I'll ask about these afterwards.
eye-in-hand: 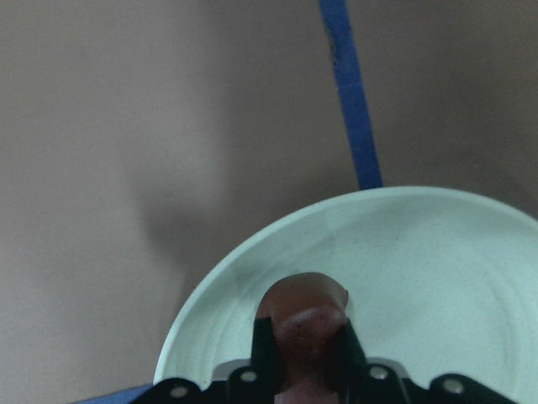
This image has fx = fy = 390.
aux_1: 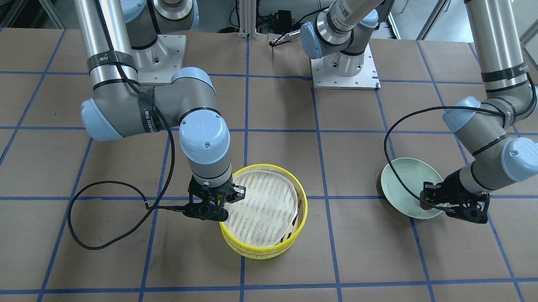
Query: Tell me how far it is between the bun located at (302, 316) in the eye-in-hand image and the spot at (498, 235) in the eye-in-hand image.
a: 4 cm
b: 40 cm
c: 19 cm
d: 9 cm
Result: d: 9 cm
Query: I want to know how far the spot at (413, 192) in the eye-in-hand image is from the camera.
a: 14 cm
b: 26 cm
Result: a: 14 cm
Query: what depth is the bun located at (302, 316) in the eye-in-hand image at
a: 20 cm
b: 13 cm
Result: b: 13 cm
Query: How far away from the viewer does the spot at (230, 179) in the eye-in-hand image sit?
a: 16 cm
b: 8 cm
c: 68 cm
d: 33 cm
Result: a: 16 cm
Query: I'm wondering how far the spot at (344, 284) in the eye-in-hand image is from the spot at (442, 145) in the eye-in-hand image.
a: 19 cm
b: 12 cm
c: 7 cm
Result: c: 7 cm
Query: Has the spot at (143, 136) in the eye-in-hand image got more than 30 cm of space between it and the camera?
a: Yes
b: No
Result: b: No
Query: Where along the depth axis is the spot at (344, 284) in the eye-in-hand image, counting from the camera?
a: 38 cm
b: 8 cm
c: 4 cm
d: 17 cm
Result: d: 17 cm
